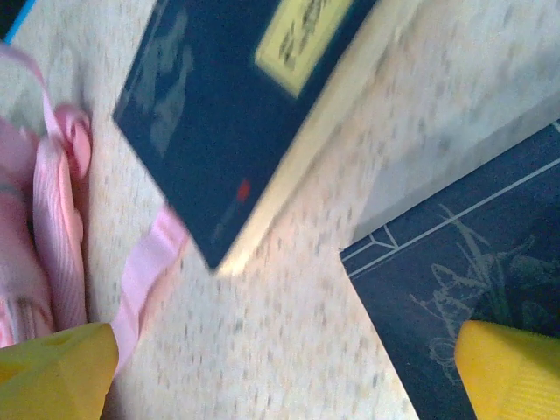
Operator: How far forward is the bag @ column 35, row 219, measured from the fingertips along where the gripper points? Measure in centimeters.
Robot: 13.8 cm from the fingertips.
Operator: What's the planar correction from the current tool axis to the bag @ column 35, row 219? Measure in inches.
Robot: It's 6.7 in to the left and 1.4 in down.
